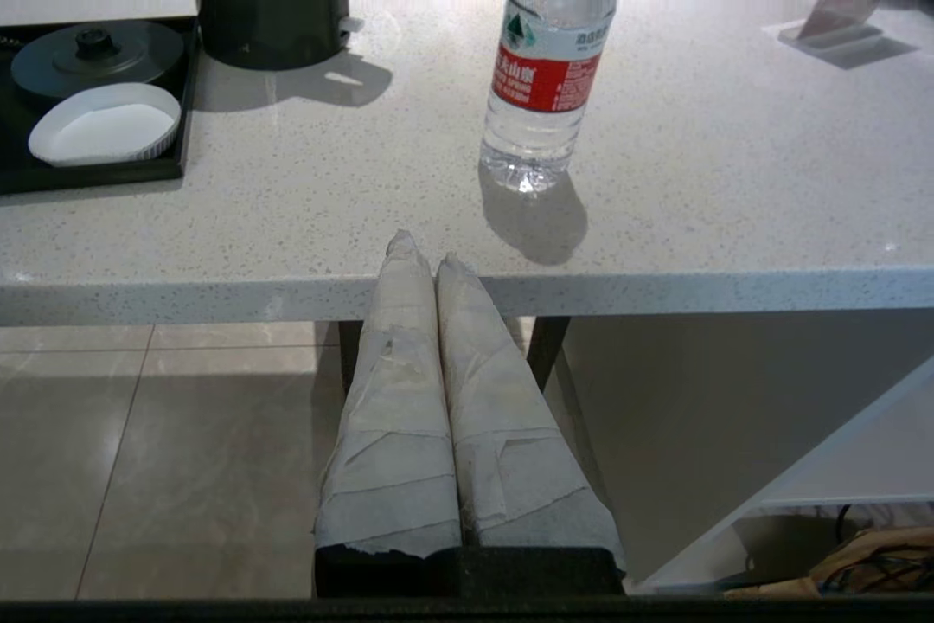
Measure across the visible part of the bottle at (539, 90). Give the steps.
True size ≈ 5.6 cm
Edge pixels: (492, 82), (587, 99)
Size in the image = √((587 - 492)² + (99 - 82)²) = 97 px
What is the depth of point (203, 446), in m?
1.189
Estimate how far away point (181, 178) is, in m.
0.360
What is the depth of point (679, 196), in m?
0.369
